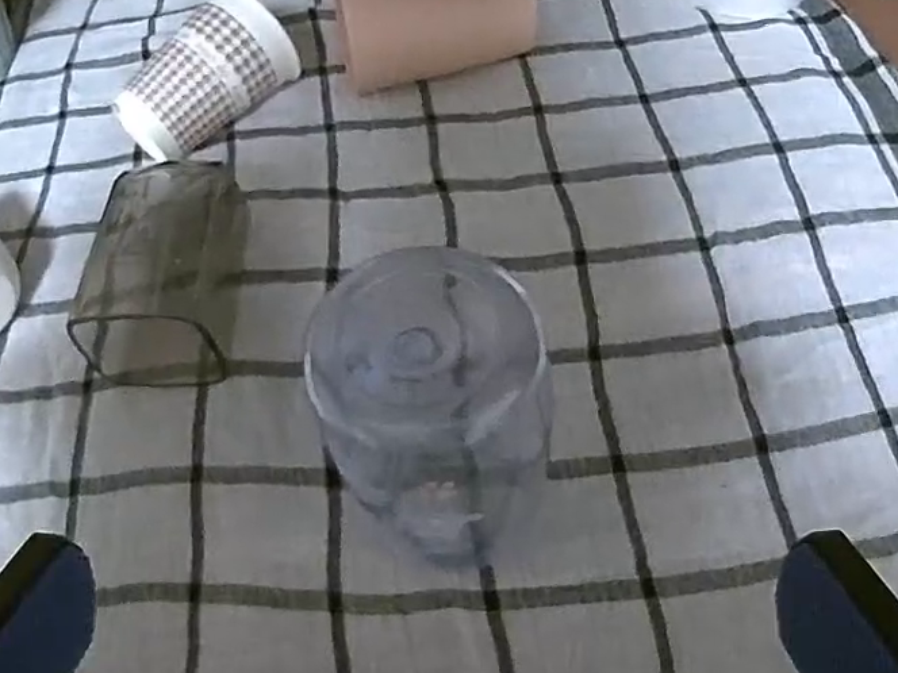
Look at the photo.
Operator: Pushing the patterned paper cup @ (230, 52) in a straight line until it touches the tan cup @ (410, 15): which way does the patterned paper cup @ (230, 52) travel in the camera's view, right or left?
(A) right
(B) left
Robot: (A) right
Operator: Which way, left or right in the camera view, would the patterned paper cup @ (230, 52) need to slide to close the horizontal gap with the tan cup @ (410, 15)?
(A) right
(B) left
Robot: (A) right
